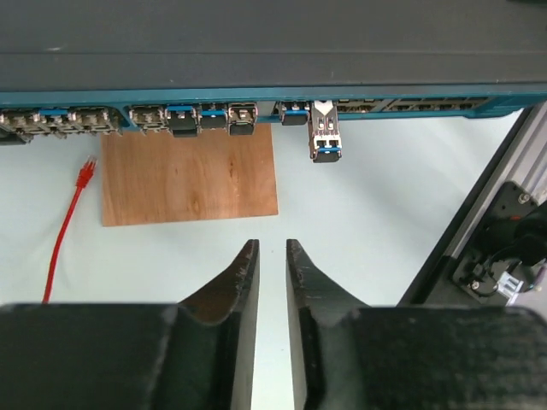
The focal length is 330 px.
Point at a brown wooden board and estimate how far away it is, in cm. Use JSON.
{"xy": [215, 175], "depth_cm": 43.7}
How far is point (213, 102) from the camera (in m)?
0.152
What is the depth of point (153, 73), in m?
0.142
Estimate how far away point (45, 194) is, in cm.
40.3
